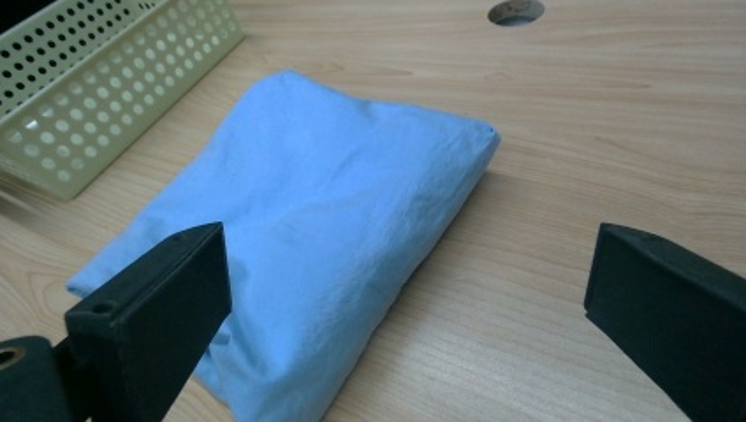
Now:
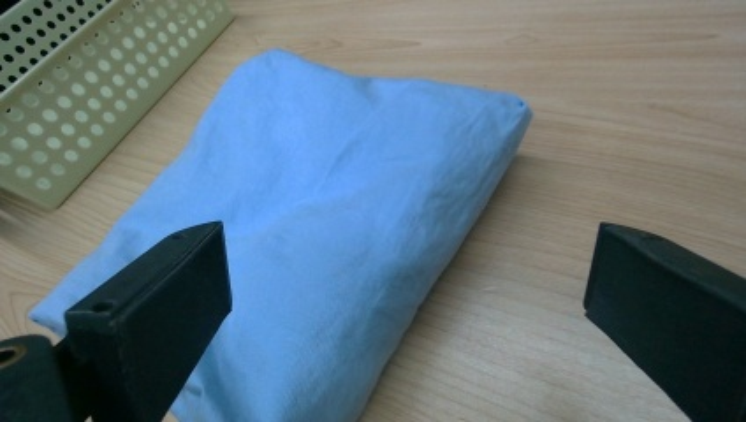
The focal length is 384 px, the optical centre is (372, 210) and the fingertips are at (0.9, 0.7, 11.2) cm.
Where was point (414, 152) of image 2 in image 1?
[403, 163]
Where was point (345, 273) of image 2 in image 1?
[345, 254]
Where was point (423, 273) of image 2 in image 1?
[407, 258]
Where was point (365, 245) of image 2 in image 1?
[361, 233]
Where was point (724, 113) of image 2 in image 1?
[650, 147]
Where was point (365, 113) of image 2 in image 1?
[363, 130]
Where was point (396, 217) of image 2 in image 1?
[387, 212]
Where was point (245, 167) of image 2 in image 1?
[257, 170]
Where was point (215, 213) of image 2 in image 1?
[229, 207]
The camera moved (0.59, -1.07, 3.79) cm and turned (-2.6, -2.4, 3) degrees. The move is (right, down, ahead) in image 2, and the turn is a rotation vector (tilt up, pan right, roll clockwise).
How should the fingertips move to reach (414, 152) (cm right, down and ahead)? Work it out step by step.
In image 1: (403, 163)
Lens distortion: small
Without the rotation = (403, 163) rotated by (2.6, 2.4, -3) degrees = (417, 143)
Parallax in y = 143 - 152 = -9 px, too small to triangulate
Depth by eye ≈ 16.9 cm
Right of the camera = (x - centre x) * depth / focal length = (414 - 372) * 16.9 / 384 = 1.8 cm
Down from the camera = (y - centre y) * depth / focal length = (152 - 210) * 16.9 / 384 = -2.6 cm
From the fingertips = (right, down, depth) - fingertips = (1.8, -2.6, 16.9) - (0.9, 0.7, 11.2) = (0.9, -3.3, 5.7) cm
Would closing now pinch that exact spot? no
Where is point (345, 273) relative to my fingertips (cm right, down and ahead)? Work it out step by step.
In image 1: (345, 254)
Lens distortion: small
Without the rotation = (345, 254) rotated by (2.6, 2.4, -3) degrees = (363, 237)
Parallax in y = 237 - 273 = -36 px
Pixels from centre = 237 - 210 = 27 px
Depth = (focal length * move down - pixels from centre * move ahead) / parallax = (384 * (-1.07) - 27 * 3.79) / (-36) = (-410.88 - 102.33) / (-36) = -513.21 / (-36) = 14.3 cm
Right of the camera = (x - centre x) * depth / focal length = (345 - 372) * 14.3 / 384 = -1.0 cm
Down from the camera = (y - centre y) * depth / focal length = (273 - 210) * 14.3 / 384 = 2.3 cm
From the fingertips = (right, down, depth) - fingertips = (-1.0, 2.3, 14.3) - (0.9, 0.7, 11.2) = (-1.9, 1.6, 3.1) cm
Would closing now pinch that exact spot? no
